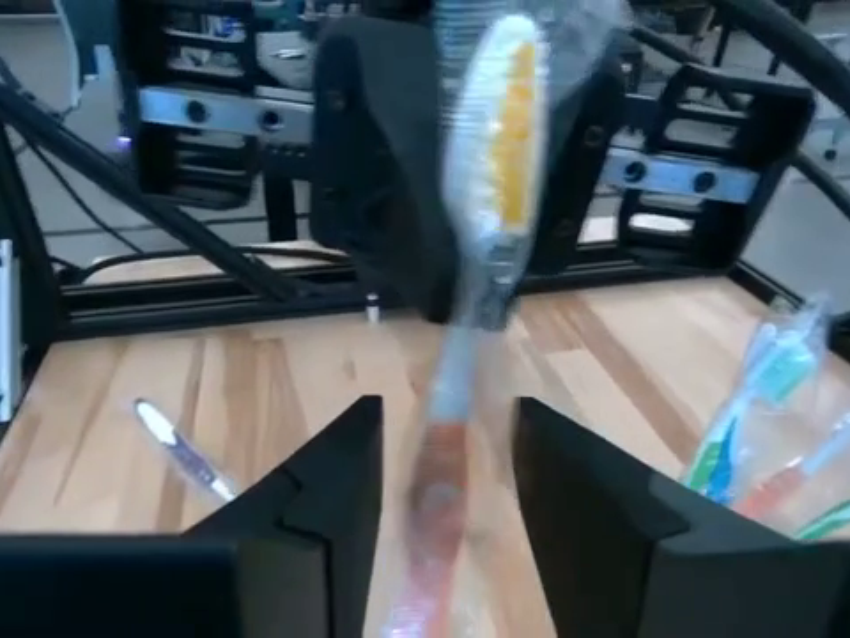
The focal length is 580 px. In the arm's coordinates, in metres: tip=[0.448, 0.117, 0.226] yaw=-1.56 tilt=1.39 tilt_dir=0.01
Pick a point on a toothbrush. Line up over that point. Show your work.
Toothbrush: pixel (843, 516)
Where the gripper would land: (448, 418)
Gap right in the picture ≈ 0.181 m
Gap up in the picture ≈ 0.083 m (as if seen from straight overhead; perspective puts the point's pixel below the landing spot)
Picture right, in the arm's axes = (cos(yaw), sin(yaw)) = (cos(-1.56), sin(-1.56)) = (0.011, -1.000)
Picture up, in the arm's axes = (-sin(yaw), cos(yaw)) = (1.000, 0.011)
Move = gap right × picture right + gap up × picture up = 0.181 × (0.011, -1.000) + 0.083 × (1.000, 0.011) = (0.085, -0.180) m
Target = tip + move = (0.448, 0.117) + (0.085, -0.180) = (0.533, -0.063) m
Distance to move = √(0.085² + (-0.180)²) = 0.199 m
Lined up before the move (within 0.02 m)? 0.199 ≥ 0.02, so no
